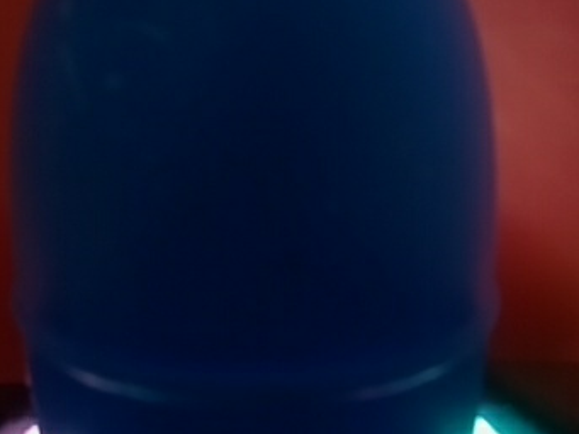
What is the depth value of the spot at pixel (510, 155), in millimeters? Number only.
100
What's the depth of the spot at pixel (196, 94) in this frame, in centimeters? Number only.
6.2
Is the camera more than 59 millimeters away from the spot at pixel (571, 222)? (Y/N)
Y
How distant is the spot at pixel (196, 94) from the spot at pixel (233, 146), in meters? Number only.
0.007
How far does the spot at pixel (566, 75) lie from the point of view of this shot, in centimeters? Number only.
9.8
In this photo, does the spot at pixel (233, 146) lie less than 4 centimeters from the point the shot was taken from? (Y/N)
N
